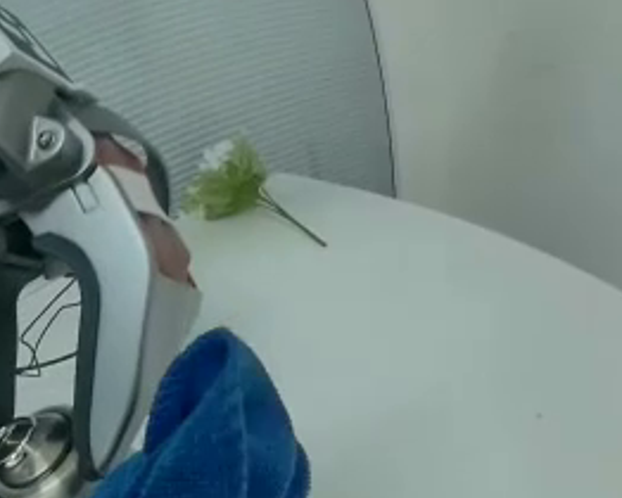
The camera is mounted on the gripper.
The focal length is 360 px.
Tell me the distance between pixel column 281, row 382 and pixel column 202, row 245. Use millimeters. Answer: 316
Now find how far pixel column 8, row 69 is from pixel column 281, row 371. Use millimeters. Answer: 267
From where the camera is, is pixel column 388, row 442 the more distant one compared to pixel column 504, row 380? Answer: No
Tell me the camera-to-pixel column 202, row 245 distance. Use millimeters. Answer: 537
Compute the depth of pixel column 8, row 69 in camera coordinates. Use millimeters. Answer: 90
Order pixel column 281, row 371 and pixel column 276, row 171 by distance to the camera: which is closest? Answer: pixel column 281, row 371
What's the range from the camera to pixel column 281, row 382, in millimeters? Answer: 277
